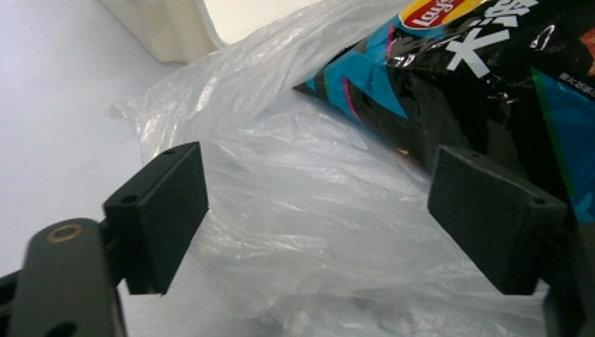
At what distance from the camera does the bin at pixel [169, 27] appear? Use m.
~0.193 m.
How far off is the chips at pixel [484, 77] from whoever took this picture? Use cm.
~13.2 cm.
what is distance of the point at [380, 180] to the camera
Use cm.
~17.0 cm.
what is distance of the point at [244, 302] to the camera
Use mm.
~134 mm.
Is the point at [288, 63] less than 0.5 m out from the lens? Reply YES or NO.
YES.
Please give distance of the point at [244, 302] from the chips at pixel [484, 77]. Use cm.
~14.4 cm.
